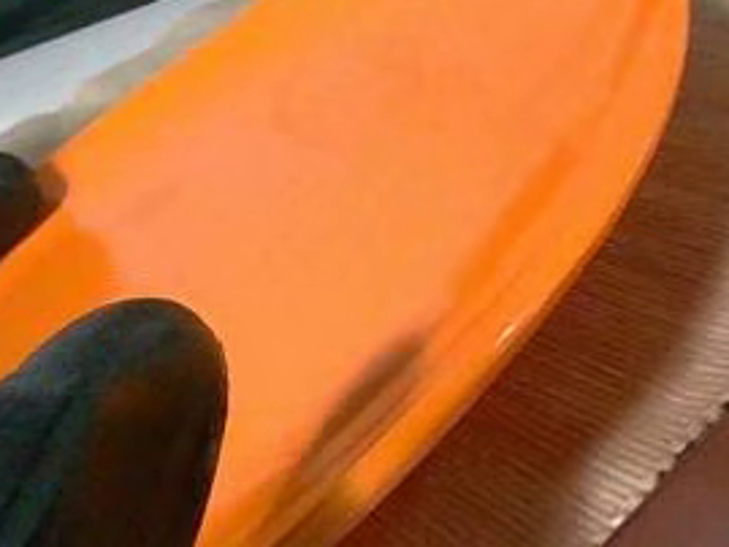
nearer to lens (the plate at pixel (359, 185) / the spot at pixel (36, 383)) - The spot at pixel (36, 383)
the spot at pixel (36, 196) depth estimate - 29.3 cm
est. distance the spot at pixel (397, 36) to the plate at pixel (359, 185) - 5.1 cm
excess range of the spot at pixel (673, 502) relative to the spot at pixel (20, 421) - 4.6 cm
